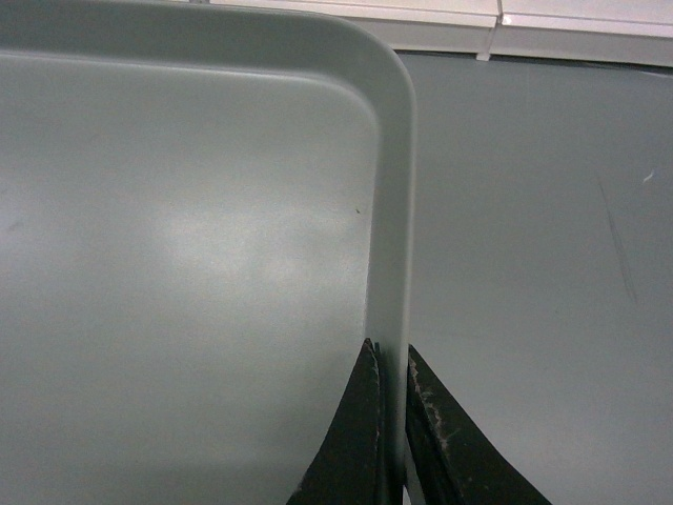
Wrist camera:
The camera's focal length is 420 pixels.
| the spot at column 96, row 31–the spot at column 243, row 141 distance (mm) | 57 |
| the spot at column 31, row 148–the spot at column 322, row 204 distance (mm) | 90 |
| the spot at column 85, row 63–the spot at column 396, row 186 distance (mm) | 110 |
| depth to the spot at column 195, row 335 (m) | 0.105 |
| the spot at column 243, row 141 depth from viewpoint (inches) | 5.0 |
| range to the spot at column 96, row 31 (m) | 0.128 |
